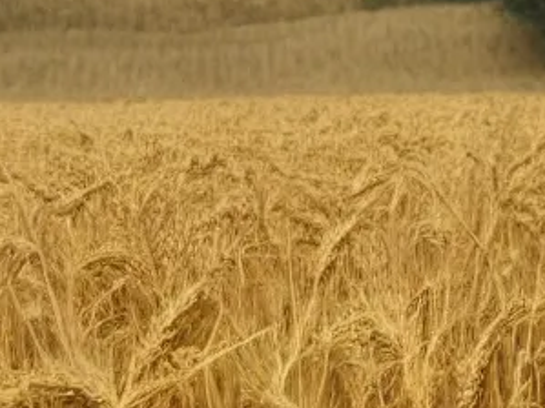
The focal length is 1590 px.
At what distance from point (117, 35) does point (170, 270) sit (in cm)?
3364

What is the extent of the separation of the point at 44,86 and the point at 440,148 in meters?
25.1

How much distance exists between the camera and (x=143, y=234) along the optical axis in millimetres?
3920

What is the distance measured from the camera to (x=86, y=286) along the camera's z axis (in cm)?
340

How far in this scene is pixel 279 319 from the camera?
2812 mm

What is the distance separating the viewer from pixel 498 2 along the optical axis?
3733 centimetres

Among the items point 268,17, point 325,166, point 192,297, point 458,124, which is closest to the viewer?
point 192,297

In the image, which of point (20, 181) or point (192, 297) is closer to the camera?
point (192, 297)

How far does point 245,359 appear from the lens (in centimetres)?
235

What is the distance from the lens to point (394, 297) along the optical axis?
103 inches

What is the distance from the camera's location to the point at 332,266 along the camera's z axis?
3.46 meters

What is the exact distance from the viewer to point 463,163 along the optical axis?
277 inches

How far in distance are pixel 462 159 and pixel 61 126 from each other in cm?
798

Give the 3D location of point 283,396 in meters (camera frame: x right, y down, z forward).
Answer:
(0.01, 0.22, 1.86)

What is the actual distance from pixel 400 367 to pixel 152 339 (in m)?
0.34

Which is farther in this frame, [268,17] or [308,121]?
[268,17]

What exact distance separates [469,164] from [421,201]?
170cm

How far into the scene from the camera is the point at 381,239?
385cm

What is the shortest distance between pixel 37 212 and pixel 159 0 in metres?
34.9

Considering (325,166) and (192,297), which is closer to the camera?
(192,297)

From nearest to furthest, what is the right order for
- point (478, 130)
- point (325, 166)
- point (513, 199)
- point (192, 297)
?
point (192, 297)
point (513, 199)
point (325, 166)
point (478, 130)

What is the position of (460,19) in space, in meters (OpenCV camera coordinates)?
(4.41, -4.37, 37.50)

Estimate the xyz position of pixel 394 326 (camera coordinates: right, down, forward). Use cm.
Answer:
(17, 17, 218)
